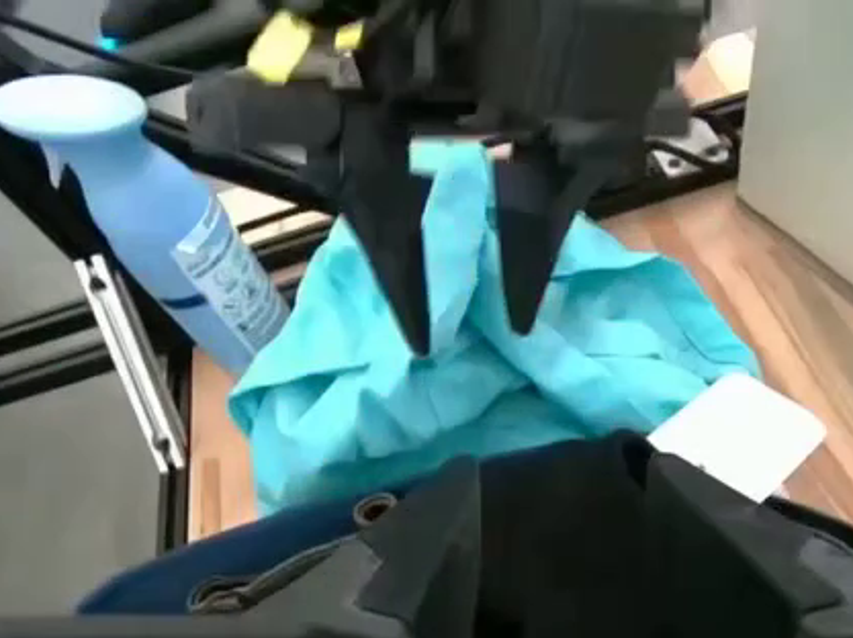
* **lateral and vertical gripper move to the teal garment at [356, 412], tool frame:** left: 7.3 cm, down: 7.2 cm
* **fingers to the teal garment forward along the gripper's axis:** 18.8 cm
